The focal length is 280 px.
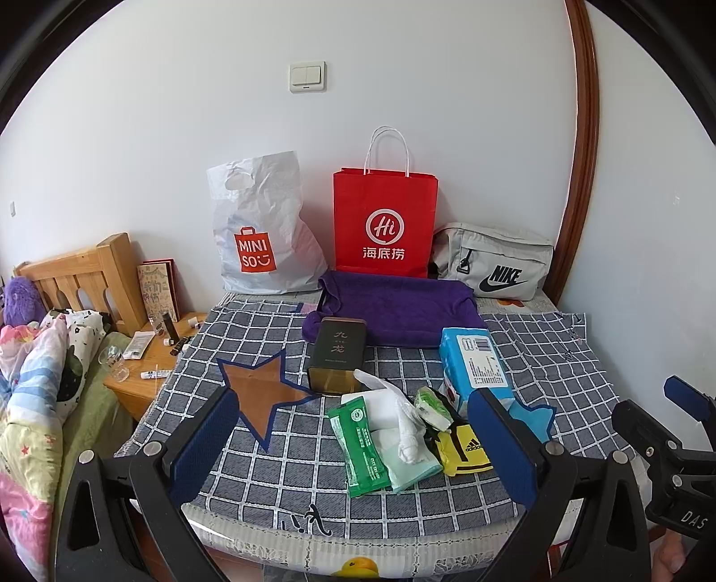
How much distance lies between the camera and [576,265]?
0.660 m

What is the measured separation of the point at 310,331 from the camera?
0.497 m

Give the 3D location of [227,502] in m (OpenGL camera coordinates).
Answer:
(-0.158, -0.239, -0.256)

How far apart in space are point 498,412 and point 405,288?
57.7 cm

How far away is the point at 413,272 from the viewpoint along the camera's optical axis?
2.159 feet

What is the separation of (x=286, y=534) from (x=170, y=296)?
0.822 metres

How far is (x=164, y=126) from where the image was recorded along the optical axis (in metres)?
0.518

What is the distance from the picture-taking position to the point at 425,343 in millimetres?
493

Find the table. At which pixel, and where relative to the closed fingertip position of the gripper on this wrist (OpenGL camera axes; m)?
(278, 466), offset (-0.098, -0.169, -0.180)

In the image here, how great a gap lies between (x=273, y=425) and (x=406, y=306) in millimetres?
382

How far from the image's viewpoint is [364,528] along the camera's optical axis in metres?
0.244

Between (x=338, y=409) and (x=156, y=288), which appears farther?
(x=156, y=288)

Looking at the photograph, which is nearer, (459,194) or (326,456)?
(326,456)

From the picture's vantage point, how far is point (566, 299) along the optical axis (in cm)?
72.0

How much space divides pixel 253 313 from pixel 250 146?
17.07 inches

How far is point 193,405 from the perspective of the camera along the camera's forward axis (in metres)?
0.364

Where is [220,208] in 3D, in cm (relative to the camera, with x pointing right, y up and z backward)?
(-28.1, 21.7, -50.6)

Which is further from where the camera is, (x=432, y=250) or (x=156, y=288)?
(x=156, y=288)
